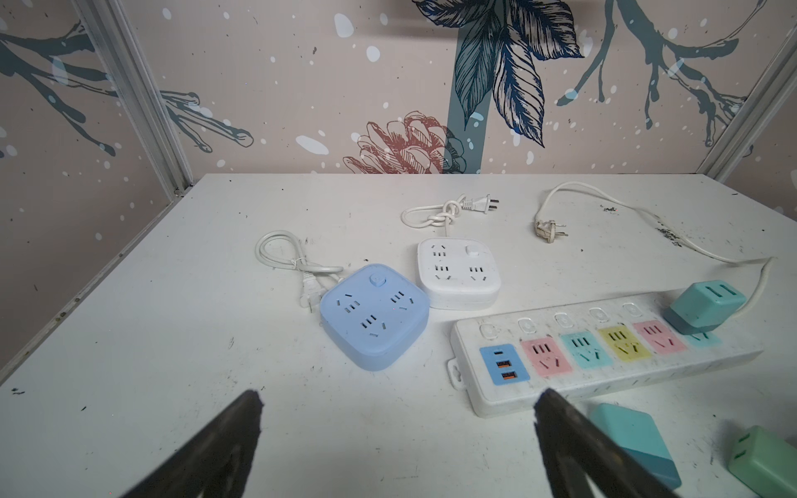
The left/right gap between the gripper fingers and the teal cube plug at (x=629, y=428) measures 182 millimeters right.
In this image, the long white power strip at (x=593, y=348) sits on the gripper's right.
The forward offset of the long white power strip at (x=593, y=348) from the gripper's fingertips along the approach axis is 130 millimeters.
To line the gripper up with the teal cube plug at (x=629, y=428) in its own frame, it must move 130 millimeters down.
